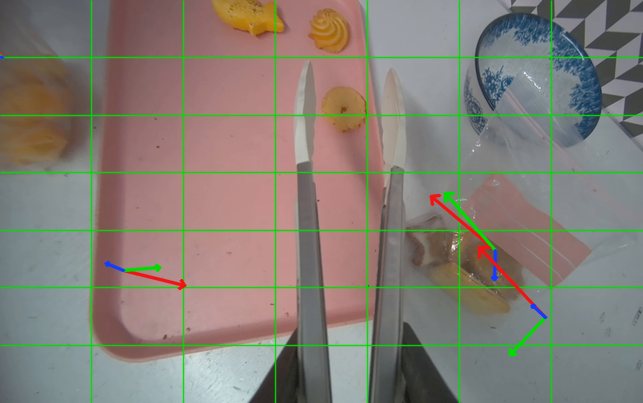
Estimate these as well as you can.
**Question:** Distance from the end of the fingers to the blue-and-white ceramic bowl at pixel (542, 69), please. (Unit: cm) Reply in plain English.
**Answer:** I'd put it at 33.3 centimetres.

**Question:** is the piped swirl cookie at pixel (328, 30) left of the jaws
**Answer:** yes

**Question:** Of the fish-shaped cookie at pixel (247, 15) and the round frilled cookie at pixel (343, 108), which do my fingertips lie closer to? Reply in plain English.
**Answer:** The round frilled cookie.

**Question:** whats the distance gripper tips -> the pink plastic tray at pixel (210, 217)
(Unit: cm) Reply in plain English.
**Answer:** The gap is 14.2 centimetres.

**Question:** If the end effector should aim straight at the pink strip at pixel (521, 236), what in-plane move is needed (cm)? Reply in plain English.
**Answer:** 12.8 centimetres right and 0.2 centimetres up, roughly.

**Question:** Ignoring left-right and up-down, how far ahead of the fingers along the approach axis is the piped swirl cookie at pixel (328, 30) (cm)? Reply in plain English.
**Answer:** About 21.1 centimetres along the axis.

